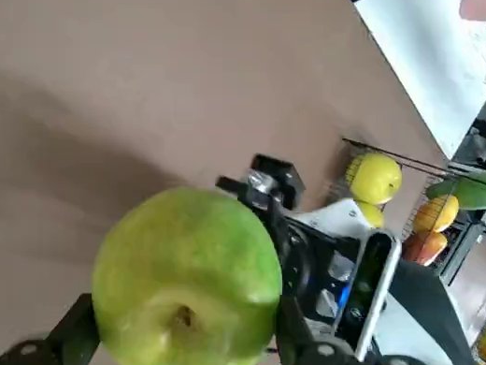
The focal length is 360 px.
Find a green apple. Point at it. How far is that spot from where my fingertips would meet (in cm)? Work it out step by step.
Where the fingertips would meet: pixel (189, 305), depth ≈ 15.6 cm
Green apple: pixel (187, 278), depth ≈ 12.1 cm
Forward = object depth - fingertip depth = 12.1 - 15.6 = -3.5 cm
Right of the fingertips ≈ 0.1 cm
Down from the fingertips ≈ -2.0 cm
Total distance = √(forward² + right² + down²) = √((-3.5)² + 0.1² + (-2.0)²) = 4.0 cm
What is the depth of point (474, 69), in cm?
104.1
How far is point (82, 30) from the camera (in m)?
0.44
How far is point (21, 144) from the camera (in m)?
0.44
